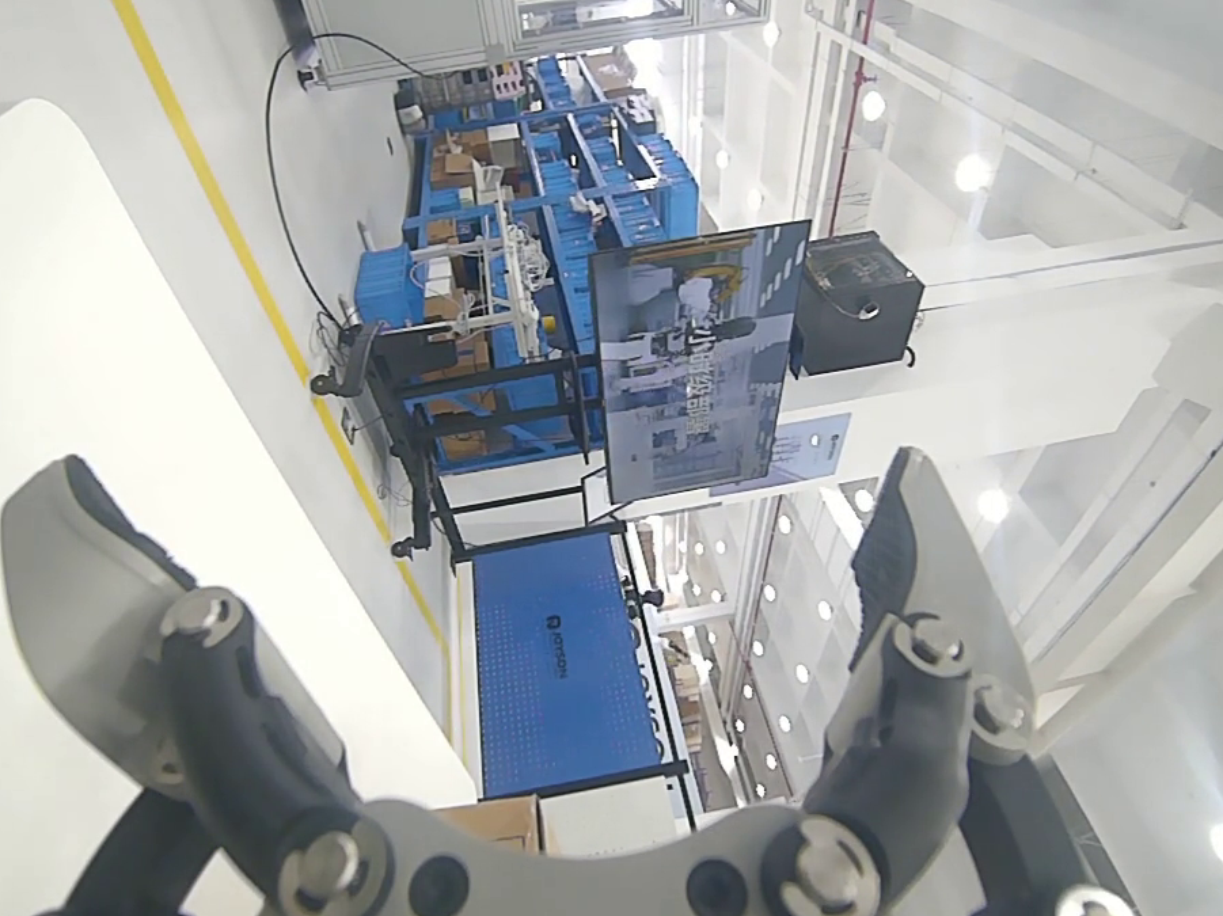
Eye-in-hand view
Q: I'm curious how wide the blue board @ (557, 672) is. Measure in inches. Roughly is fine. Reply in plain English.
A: Width-wise, the blue board @ (557, 672) comes in at 36 in.
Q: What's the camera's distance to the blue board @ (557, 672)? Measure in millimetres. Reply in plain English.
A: The distance between the lens and the blue board @ (557, 672) is 3675 mm.
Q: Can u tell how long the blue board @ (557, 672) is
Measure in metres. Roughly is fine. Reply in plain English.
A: The longest visible dimension of the blue board @ (557, 672) is 1.44 m.
